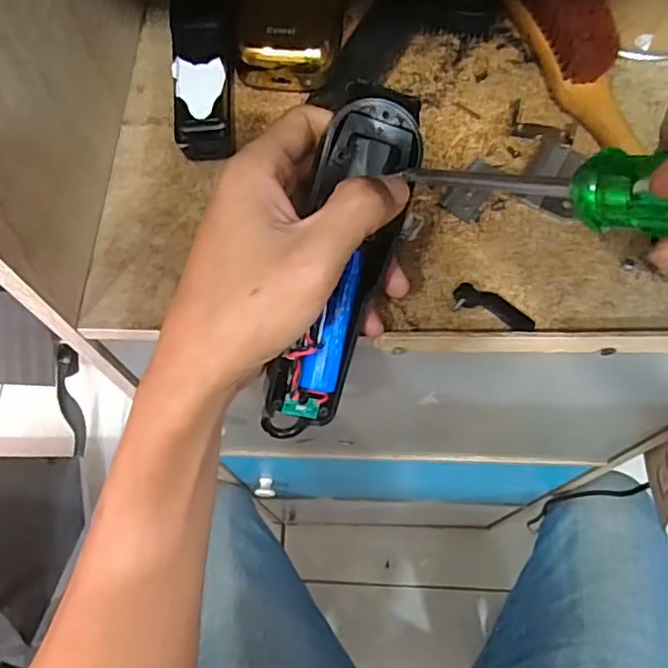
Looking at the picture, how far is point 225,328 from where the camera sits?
0.251m

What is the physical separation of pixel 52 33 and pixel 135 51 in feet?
0.347

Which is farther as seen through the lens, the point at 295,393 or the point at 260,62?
the point at 260,62

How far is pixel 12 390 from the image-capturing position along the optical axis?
4.125 ft

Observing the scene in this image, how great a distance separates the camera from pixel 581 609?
0.573 m

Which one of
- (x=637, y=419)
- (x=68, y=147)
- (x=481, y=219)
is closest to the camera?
(x=68, y=147)

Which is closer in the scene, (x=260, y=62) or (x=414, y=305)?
(x=414, y=305)

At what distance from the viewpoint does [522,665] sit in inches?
21.22

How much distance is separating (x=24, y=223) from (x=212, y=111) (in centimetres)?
12.1

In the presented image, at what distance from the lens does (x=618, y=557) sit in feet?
1.973

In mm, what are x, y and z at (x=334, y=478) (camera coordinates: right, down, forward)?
(1, 176, 747)

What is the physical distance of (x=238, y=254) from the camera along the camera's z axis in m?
0.251

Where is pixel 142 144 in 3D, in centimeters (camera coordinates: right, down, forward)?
(-11.3, -11.2, 36.2)

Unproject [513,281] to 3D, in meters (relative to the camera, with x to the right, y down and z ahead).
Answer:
(0.094, -0.027, 0.322)

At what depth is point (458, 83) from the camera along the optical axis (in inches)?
14.79

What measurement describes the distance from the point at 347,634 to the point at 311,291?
996 millimetres

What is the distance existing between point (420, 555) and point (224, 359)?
3.087ft

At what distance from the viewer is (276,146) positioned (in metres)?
0.266

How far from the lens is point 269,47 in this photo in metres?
0.352

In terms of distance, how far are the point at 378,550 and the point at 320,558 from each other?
10.6 cm

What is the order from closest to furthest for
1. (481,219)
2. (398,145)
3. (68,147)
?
1. (398,145)
2. (68,147)
3. (481,219)

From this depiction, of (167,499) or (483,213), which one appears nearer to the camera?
(167,499)

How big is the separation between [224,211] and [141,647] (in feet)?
0.677
